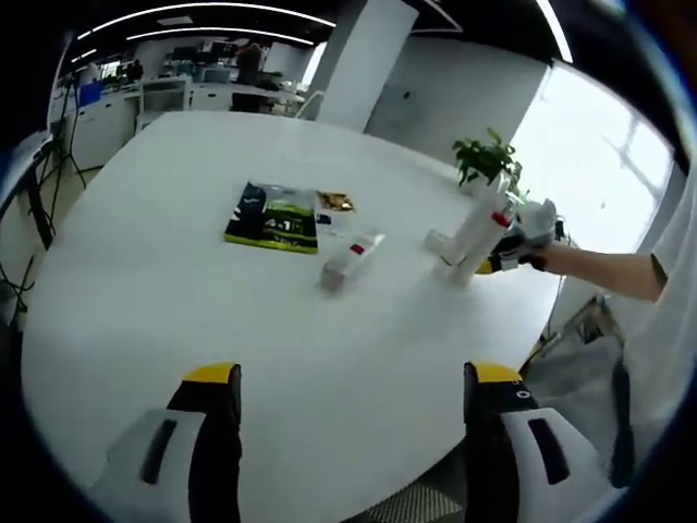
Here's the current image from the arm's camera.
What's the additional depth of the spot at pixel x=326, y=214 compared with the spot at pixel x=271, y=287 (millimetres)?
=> 135 millimeters
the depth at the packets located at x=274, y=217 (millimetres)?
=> 300 millimeters
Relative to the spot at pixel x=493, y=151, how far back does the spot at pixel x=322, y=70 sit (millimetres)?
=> 1355 millimeters
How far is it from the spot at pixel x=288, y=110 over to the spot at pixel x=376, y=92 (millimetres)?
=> 1561 millimeters
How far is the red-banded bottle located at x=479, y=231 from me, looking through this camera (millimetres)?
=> 276 millimeters
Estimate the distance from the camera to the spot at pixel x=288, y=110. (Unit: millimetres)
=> 3108 millimeters
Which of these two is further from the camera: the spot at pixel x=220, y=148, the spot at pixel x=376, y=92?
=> the spot at pixel x=376, y=92
